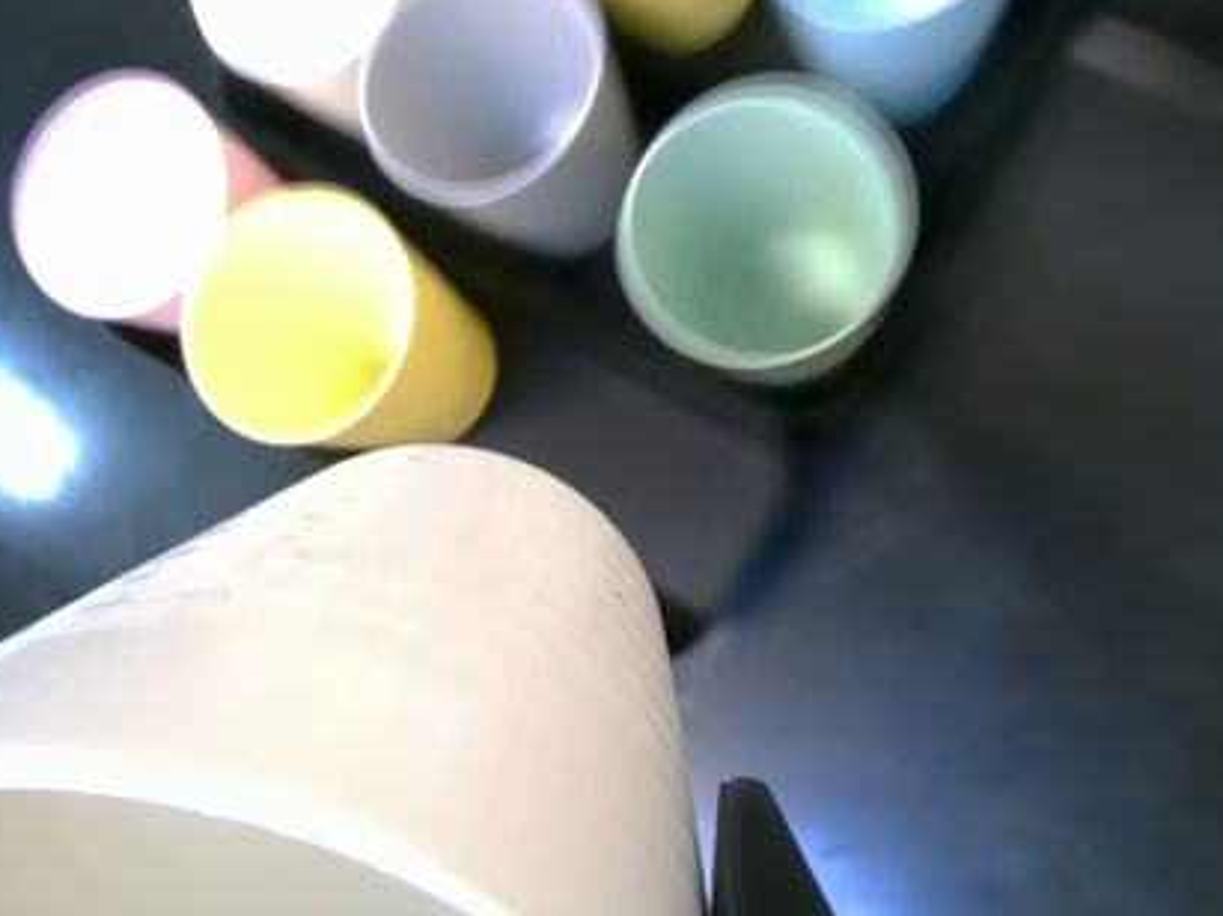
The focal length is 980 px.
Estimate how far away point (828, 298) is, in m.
0.329
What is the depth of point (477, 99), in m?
0.309
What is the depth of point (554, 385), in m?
0.349
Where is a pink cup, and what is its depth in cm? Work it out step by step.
Position in the image: (135, 179)
Opposite edges: (57, 298), (193, 99)
Span in pixels = √((193 − 57)² + (298 − 99)²) = 241 px
Real span ≈ 7.4 cm
Distance from the camera = focal length × real span / span in pixels = 980 × 7.4 / 241 = 30.1 cm
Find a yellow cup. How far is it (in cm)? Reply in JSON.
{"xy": [340, 346], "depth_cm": 32.0}
